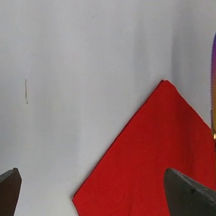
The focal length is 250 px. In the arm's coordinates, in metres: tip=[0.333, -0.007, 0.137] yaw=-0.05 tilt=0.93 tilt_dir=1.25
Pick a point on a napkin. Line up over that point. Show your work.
Napkin: pixel (155, 182)
Spot straight below the gripper: (52, 162)
Offset right in the image ≈ 0.129 m
Offset up in the image ≈ -0.031 m
Image right, in the arm's axes = (cos(yaw), sin(yaw)) = (cos(-0.05), sin(-0.05)) = (0.999, -0.050)
Image up, in the arm's axes = (-sin(yaw), cos(yaw)) = (0.050, 0.999)
Move = offset right × image right + offset up × image up = 0.129 × (0.999, -0.050) + (-0.031) × (0.050, 0.999) = (0.127, -0.037) m
Target = tip + move = (0.333, -0.007) + (0.127, -0.037) = (0.460, -0.044) m
Distance to move = √(0.127² + (-0.037)²) = 0.132 m
Lined up already (within 0.02 m)? 0.132 ≥ 0.02, so no
